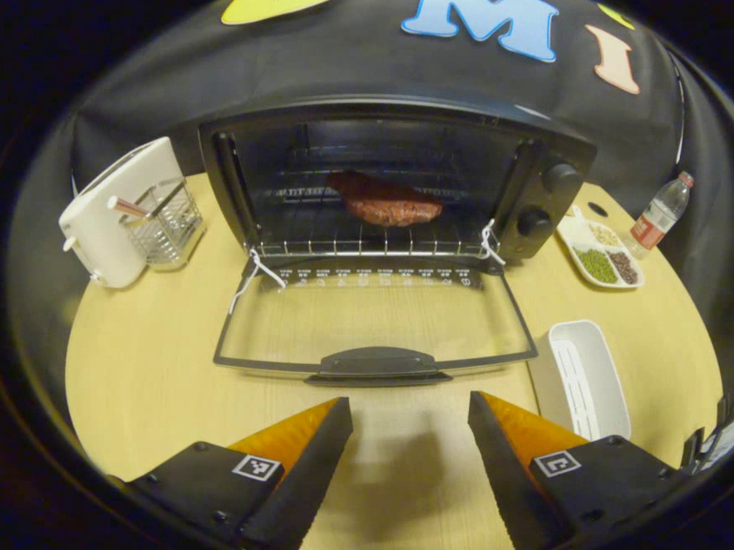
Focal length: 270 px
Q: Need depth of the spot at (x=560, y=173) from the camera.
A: Approximately 0.166 m.
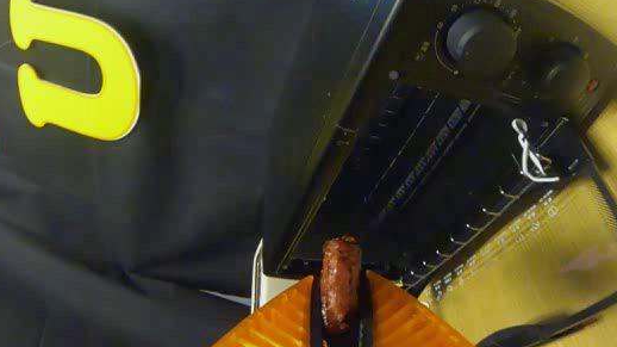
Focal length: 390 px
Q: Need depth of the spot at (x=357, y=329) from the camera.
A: Approximately 0.109 m.
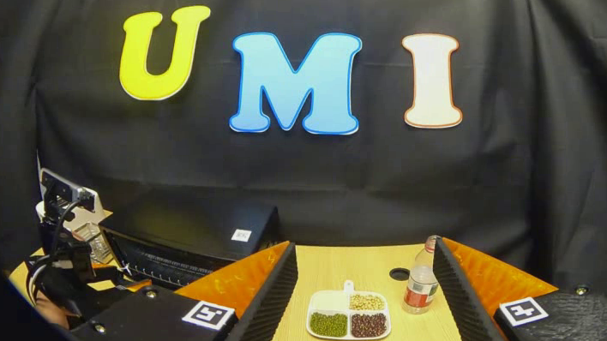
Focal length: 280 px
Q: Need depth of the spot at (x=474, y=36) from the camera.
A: Approximately 0.551 m.
